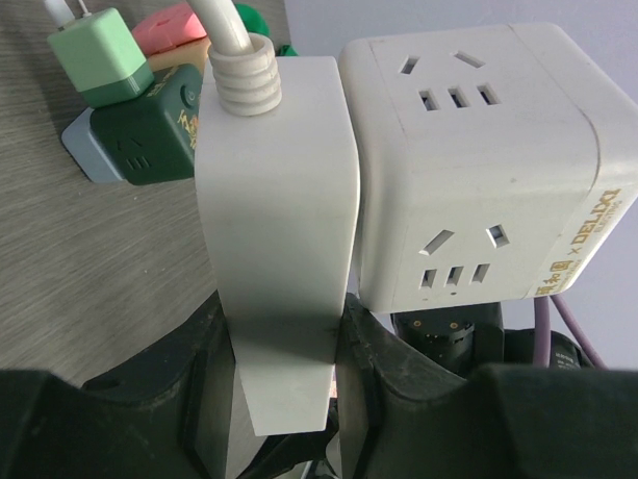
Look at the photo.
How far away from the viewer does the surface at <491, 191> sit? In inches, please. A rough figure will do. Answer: That's 4 inches.
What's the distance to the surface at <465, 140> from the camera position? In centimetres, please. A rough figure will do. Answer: Looks like 9 centimetres.
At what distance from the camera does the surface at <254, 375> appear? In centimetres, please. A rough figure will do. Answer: It's about 14 centimetres away.
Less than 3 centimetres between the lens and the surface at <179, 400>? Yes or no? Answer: No
